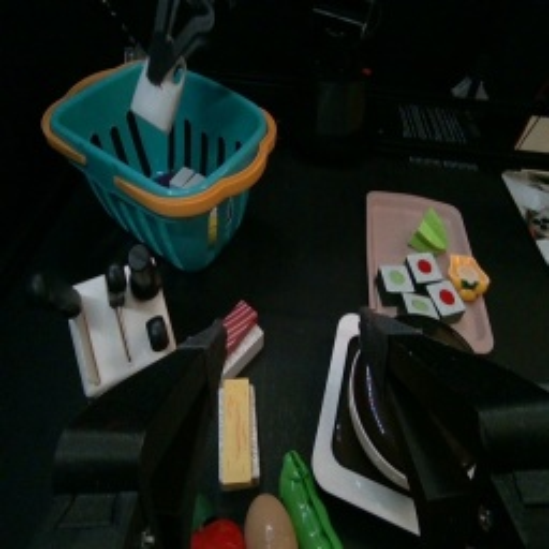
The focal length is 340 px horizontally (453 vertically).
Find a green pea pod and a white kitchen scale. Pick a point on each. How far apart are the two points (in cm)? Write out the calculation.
Green pea pod: pixel (307, 511), depth ≈ 26.0 cm
White kitchen scale: pixel (324, 455), depth ≈ 28.2 cm
Gap across the image ≈ 2.9 cm
Depth gap = 28.2 − 26.0 = 2.2 cm
Straight-line distance = √(gap across the image² + depth gap²) = √(2.9² + 2.2²) = 3.6 cm
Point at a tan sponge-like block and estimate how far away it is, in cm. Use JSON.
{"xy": [236, 429], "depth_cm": 29.5}
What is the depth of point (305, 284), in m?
0.406
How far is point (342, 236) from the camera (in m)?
0.452
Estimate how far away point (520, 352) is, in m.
0.369
